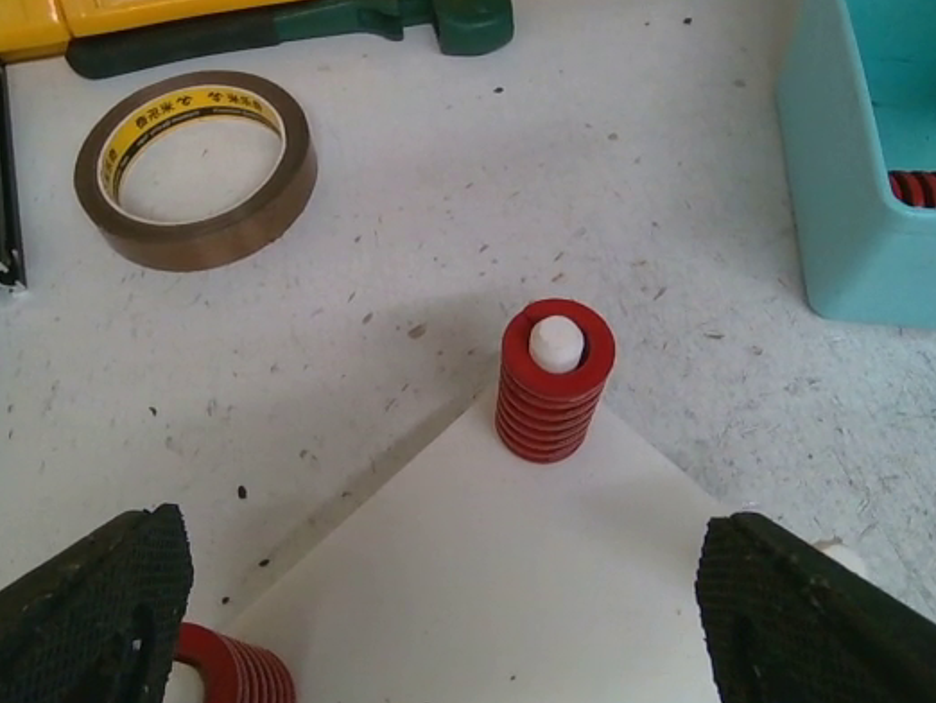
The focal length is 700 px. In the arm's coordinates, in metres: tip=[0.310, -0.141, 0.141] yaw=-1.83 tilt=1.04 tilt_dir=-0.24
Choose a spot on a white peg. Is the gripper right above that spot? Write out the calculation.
White peg: pixel (556, 341)
Going straight down, the gripper lands at: (471, 669)
Gap right in the image ≈ 0.025 m
Gap up in the image ≈ 0.068 m
Image right, in the arm's axes = (cos(yaw), sin(yaw)) = (cos(-1.83), sin(-1.83)) = (-0.256, -0.967)
Image up, in the arm's axes = (-sin(yaw), cos(yaw)) = (0.967, -0.256)
Move = gap right × image right + gap up × image up = 0.025 × (-0.256, -0.967) + 0.068 × (0.967, -0.256) = (0.059, -0.042) m
Target = tip + move = (0.310, -0.141) + (0.059, -0.042) = (0.369, -0.183) m
Length of the move = √(0.059² + (-0.042)²) = 0.072 m
Lined up (within 0.02 m)? 0.072 ≥ 0.02, so no
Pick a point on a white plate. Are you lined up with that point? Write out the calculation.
White plate: pixel (488, 585)
Going straight down, the gripper lands at: (471, 669)
Gap right in the image ≈ 0.005 m
Gap up in the image ≈ 0.023 m
Image right, in the arm's axes = (cos(yaw), sin(yaw)) = (cos(-1.83), sin(-1.83)) = (-0.256, -0.967)
Image up, in the arm's axes = (-sin(yaw), cos(yaw)) = (0.967, -0.256)
Move = gap right × image right + gap up × image up = 0.005 × (-0.256, -0.967) + 0.023 × (0.967, -0.256) = (0.021, -0.011) m
Target = tip + move = (0.310, -0.141) + (0.021, -0.011) = (0.331, -0.152) m
Length of the move = √(0.021² + (-0.011)²) = 0.024 m
Lined up (within 0.02 m)? 0.024 ≥ 0.02, so no
